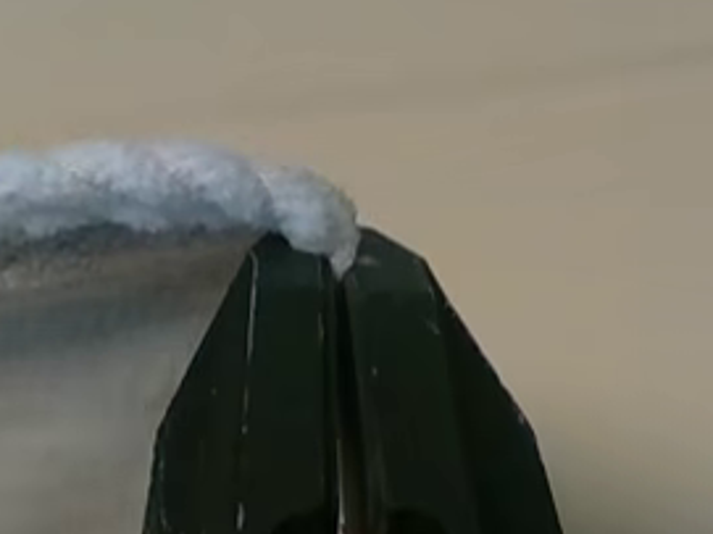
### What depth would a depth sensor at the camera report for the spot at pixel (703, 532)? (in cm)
23.7 cm.

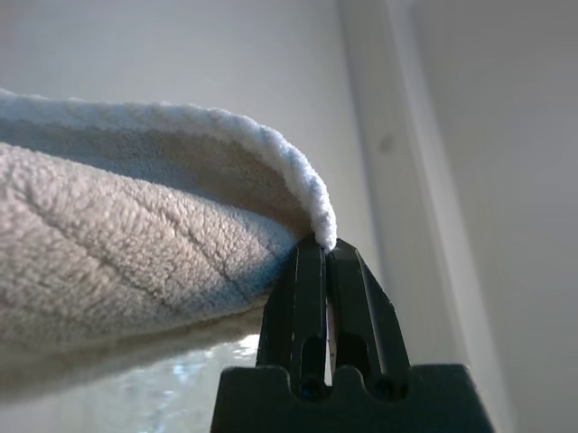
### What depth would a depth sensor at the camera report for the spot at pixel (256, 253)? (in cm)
11.1 cm.

